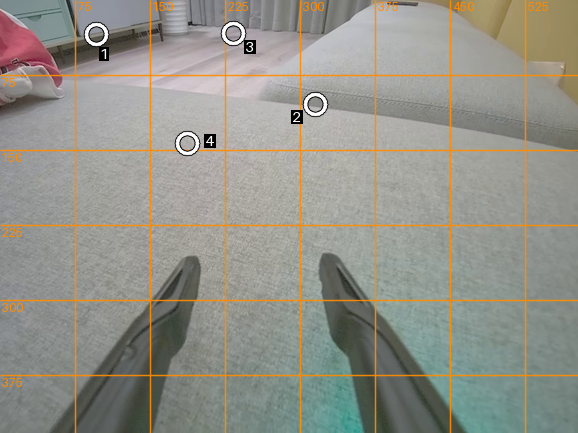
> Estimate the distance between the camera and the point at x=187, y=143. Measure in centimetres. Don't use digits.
Twenty-one centimetres.
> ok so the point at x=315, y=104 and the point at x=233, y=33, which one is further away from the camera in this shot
The point at x=233, y=33.
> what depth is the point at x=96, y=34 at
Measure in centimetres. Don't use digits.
Two hundred three centimetres.
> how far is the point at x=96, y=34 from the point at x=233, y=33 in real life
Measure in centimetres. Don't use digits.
One hundred fifty-four centimetres.
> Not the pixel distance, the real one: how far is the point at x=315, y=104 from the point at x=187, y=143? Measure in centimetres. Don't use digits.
Thirty-seven centimetres.
